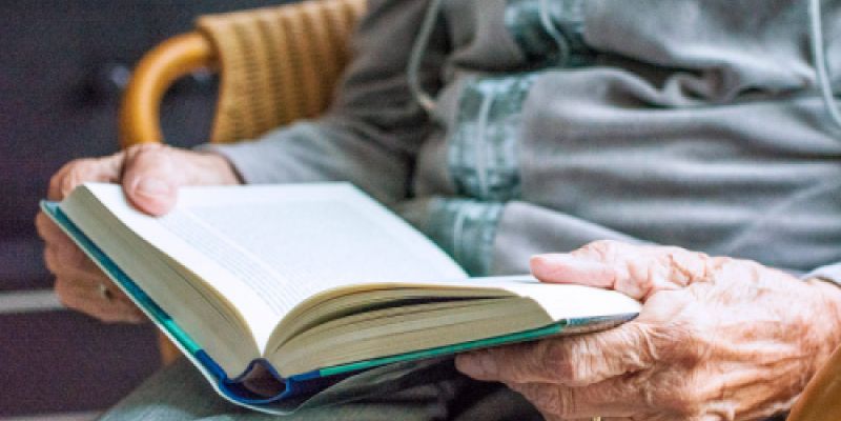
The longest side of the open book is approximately 274mm.
